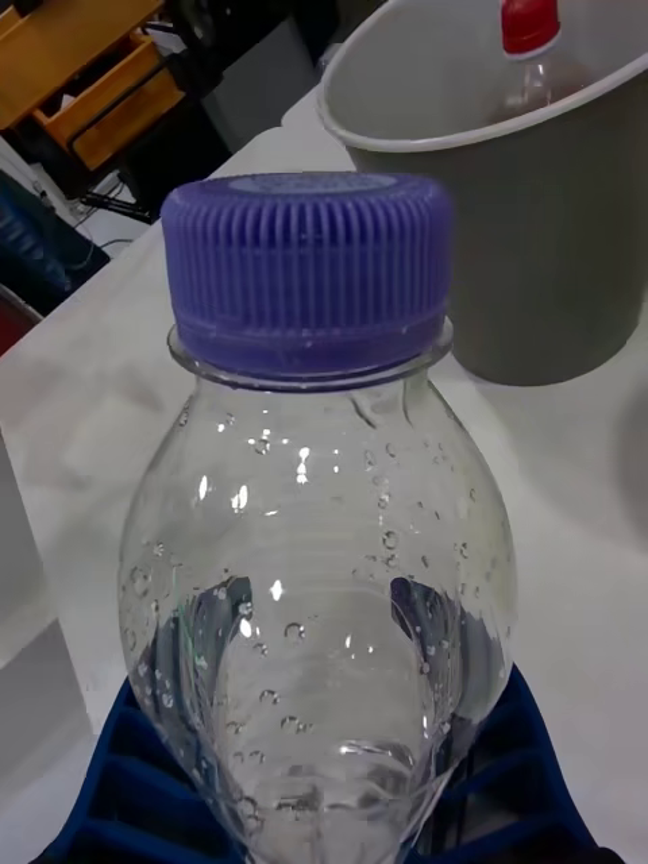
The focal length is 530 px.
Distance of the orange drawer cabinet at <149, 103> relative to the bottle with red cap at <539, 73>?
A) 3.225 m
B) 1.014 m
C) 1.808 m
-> B) 1.014 m
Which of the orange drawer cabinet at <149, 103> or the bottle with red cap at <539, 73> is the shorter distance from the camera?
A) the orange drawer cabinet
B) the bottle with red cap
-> B) the bottle with red cap
